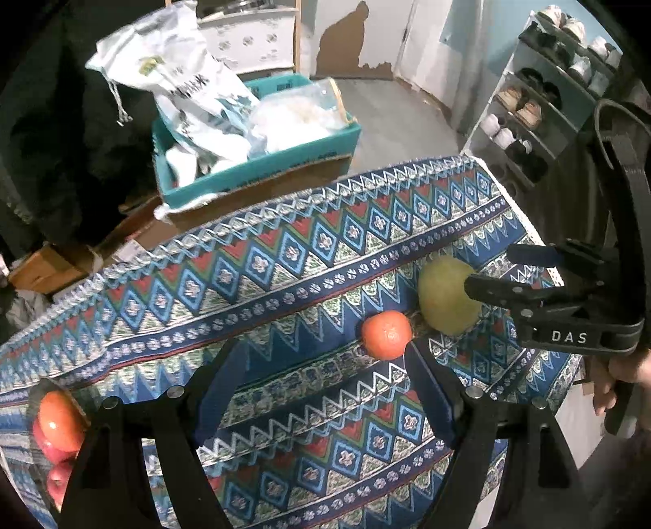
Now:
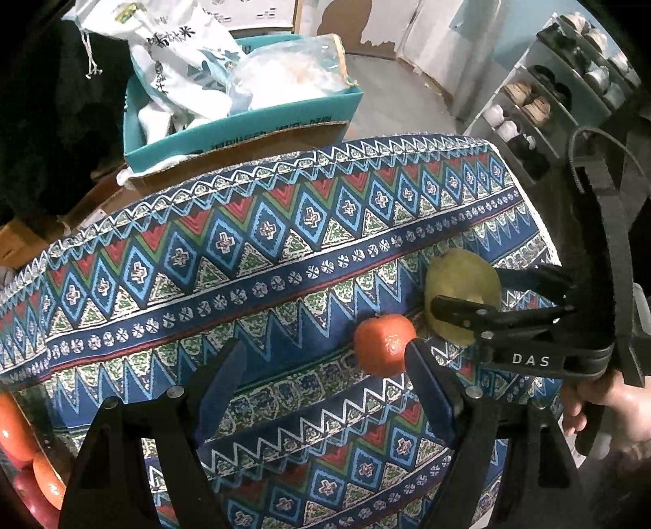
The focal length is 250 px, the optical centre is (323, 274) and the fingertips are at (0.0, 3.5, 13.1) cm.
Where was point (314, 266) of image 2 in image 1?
[329, 279]
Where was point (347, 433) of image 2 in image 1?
[361, 410]
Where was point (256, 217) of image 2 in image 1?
[282, 243]
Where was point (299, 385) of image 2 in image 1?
[321, 370]
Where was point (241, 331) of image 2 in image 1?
[275, 330]
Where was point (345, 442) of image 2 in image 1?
[360, 417]
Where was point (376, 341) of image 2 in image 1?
[380, 333]
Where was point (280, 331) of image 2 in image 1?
[306, 329]
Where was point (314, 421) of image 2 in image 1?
[334, 399]
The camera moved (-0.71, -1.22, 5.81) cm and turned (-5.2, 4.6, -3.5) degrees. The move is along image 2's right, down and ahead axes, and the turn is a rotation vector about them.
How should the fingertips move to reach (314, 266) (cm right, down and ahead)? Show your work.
Same point in image 1: (329, 279)
Lens distortion: small
With the camera's turn undone = (329, 279) rotated by (5.2, -4.6, 3.5) degrees = (309, 256)
Disparity in y = 256 - 266 = -10 px
Pixels from centre = 256 - 274 = -18 px
Depth = (focal length · move down - pixels from centre · move ahead) / disparity = (250 · (-1.22) - (-18) · 5.81) / (-10) = (-305 - (-104.58)) / (-10) = -200.42 / (-10) = 20.0 cm
Right of the camera = (x - centre x) · depth / focal length = (314 - 323) · 20.0 / 250 = -0.7 cm
Down from the camera = (y - centre y) · depth / focal length = (266 - 274) · 20.0 / 250 = -0.6 cm
From the fingertips = (right, down, depth) - fingertips = (-0.7, -0.6, 20.0) - (0.0, 3.5, 13.1) = (-0.7, -4.1, 6.9) cm
Between the fingers? no
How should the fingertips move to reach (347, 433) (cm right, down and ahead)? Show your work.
Same point in image 1: (361, 410)
Lens distortion: too large to triangulate
Depth by eye ≈ 16.1 cm
Right of the camera ≈ 1.8 cm
Down from the camera ≈ 12.1 cm
From the fingertips = (right, down, depth) - fingertips = (1.8, 12.1, 16.1) - (0.0, 3.5, 13.1) = (1.8, 8.6, 3.0) cm
Between the fingers? no
